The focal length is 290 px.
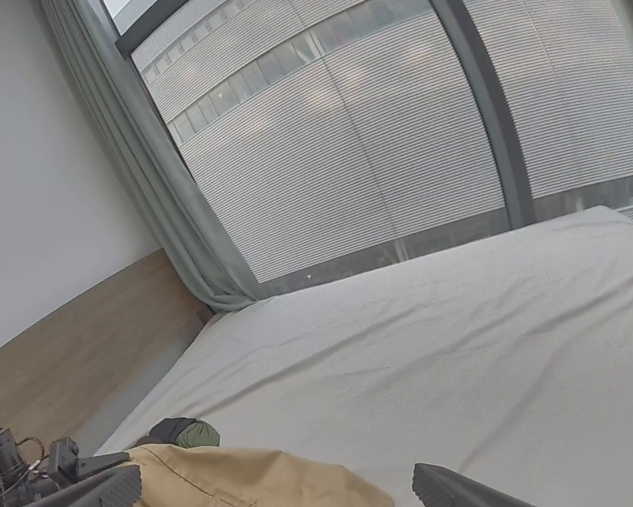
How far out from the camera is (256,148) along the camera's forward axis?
1.383 metres

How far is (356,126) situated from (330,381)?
106.4 cm

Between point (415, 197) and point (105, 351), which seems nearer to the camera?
point (105, 351)

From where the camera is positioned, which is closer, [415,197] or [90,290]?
[90,290]

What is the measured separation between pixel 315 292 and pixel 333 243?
27.6cm

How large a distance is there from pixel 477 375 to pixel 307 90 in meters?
1.257

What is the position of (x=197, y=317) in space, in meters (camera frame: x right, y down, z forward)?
(-0.629, 0.326, 1.455)

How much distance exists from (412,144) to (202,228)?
3.374 feet

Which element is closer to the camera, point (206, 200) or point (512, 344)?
point (512, 344)

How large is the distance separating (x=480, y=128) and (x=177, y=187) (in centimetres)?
137.5

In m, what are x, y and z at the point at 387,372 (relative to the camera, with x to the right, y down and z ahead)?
(0.168, 0.264, 0.635)

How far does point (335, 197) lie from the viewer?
4.591 feet

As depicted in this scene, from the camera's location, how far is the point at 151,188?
1.322 metres

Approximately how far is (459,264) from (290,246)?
0.805 meters

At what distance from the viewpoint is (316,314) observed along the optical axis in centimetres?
108.5

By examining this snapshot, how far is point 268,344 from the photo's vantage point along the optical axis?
0.990 m

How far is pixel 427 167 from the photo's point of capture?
4.218ft

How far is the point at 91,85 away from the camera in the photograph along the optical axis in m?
1.186

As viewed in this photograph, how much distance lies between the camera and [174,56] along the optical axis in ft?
4.249

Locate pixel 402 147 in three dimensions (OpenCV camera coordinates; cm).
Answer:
(37.5, -46.3, 127.9)

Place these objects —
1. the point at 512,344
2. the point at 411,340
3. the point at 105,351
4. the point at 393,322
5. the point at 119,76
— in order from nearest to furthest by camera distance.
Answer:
the point at 512,344 < the point at 411,340 < the point at 393,322 < the point at 105,351 < the point at 119,76

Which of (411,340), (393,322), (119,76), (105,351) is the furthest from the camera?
(119,76)

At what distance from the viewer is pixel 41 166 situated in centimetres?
99.0
